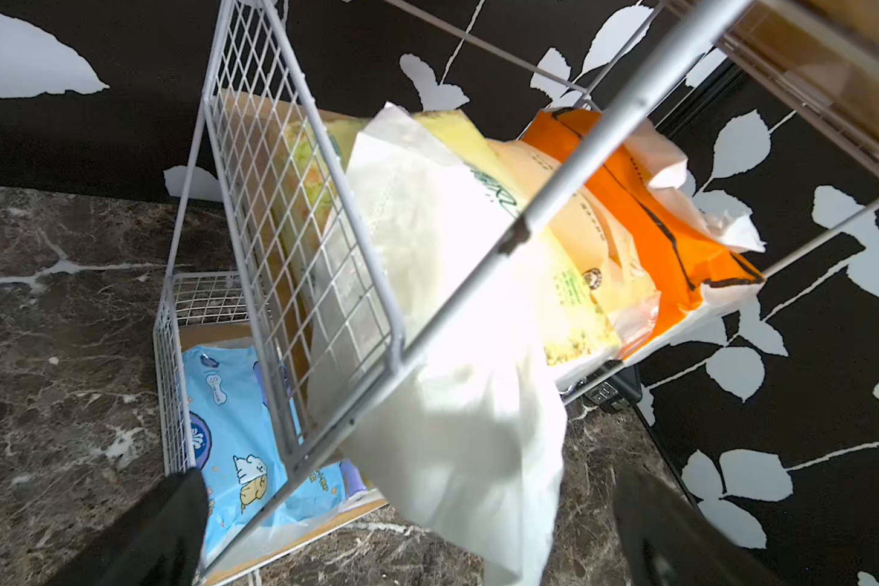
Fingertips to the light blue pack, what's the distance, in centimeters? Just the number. 24.6
